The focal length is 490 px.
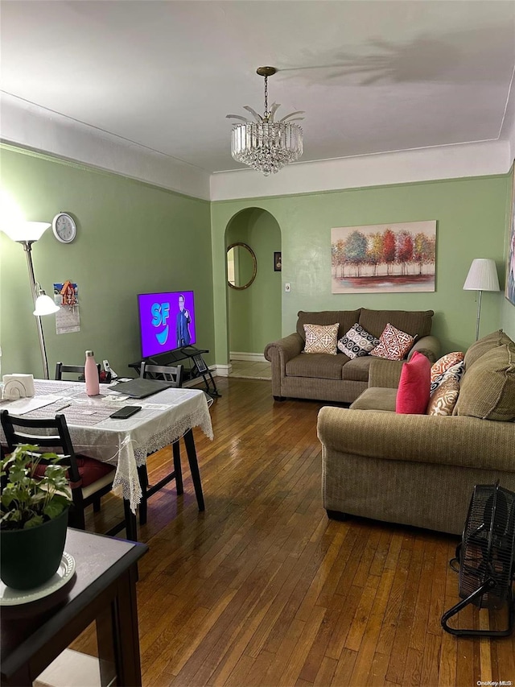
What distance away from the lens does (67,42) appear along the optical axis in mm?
2732

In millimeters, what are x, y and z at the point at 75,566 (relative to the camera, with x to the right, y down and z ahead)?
(-432, 529, 1153)

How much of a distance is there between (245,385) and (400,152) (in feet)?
11.1

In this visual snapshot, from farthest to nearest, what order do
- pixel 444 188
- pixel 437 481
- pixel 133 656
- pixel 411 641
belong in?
pixel 444 188 → pixel 437 481 → pixel 411 641 → pixel 133 656

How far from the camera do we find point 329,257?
19.9 feet

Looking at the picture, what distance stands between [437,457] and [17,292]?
126 inches

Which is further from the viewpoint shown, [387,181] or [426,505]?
[387,181]

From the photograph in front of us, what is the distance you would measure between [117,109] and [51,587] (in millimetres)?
3738

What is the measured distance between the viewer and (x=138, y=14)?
245 centimetres

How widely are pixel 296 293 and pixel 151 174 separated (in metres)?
2.30

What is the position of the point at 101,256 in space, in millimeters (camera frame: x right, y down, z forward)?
(-1484, -828, 4633)

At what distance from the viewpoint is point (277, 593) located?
7.42 ft

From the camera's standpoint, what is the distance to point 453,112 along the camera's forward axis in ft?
13.6

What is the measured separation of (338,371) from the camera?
518 centimetres

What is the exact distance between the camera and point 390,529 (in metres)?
2.79

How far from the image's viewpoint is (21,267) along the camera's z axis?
149 inches

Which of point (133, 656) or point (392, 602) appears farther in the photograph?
point (392, 602)

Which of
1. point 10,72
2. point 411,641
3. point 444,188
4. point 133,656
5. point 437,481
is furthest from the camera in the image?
point 444,188

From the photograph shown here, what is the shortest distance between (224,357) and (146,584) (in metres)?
4.56

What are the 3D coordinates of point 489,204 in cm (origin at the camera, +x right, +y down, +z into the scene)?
(252, -150, 529)

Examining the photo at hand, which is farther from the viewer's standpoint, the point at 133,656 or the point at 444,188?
the point at 444,188

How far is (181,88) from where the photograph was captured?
3.43m

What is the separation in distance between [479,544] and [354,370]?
3.07 meters
